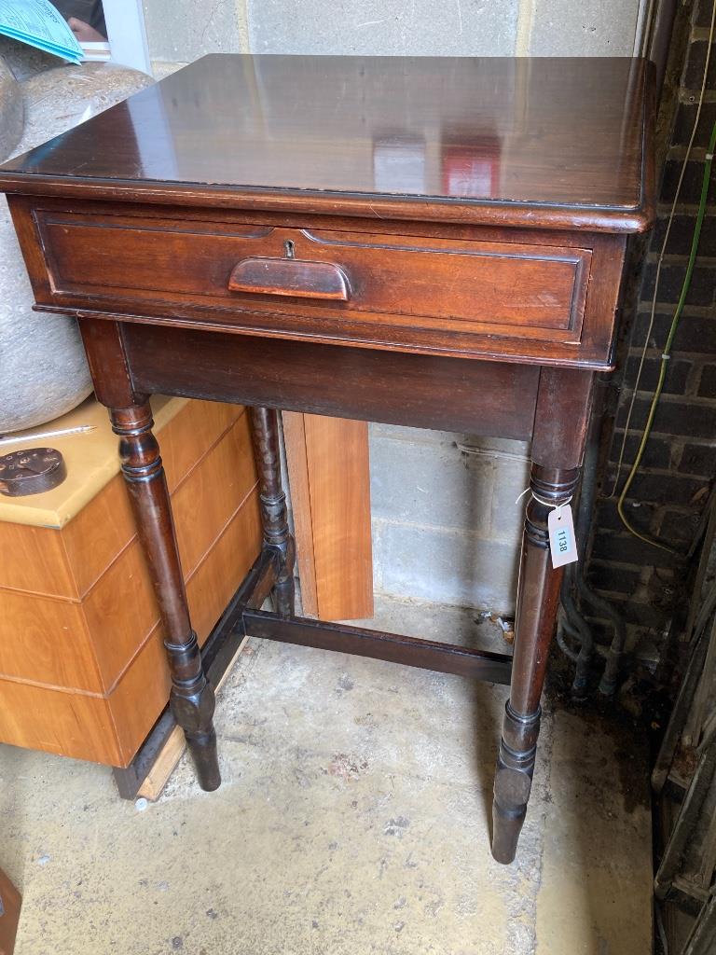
Tell me if the paper auction tag at (x=561, y=535) would slide into a 0.049 feet opening without touching the sides. Yes or no? No
Find the distance between the paper auction tag at (x=561, y=535) and the camera. In feet, please. No need to be exact. Just the number. 4
Roughly how far is the table apron at (x=334, y=381) from the paper auction tag at (x=561, y=535) in the actual scene? In feet, please. No need to be exact. Just the number. 1
